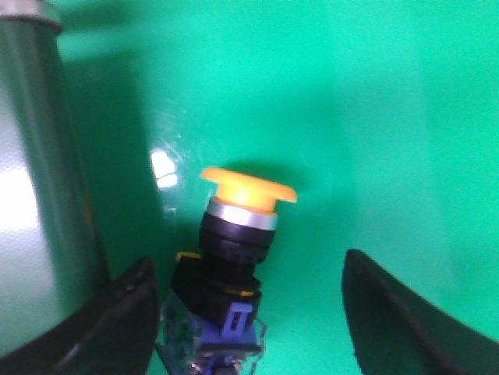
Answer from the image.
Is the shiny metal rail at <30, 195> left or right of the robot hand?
Left.

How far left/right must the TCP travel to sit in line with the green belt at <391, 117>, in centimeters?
6.3cm to the right, approximately.

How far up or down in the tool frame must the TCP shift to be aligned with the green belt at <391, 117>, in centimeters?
Move 3.5cm up.

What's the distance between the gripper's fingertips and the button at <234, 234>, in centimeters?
Something like 2.5cm.

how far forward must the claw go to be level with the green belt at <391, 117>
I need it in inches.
Around 3.1in to go.

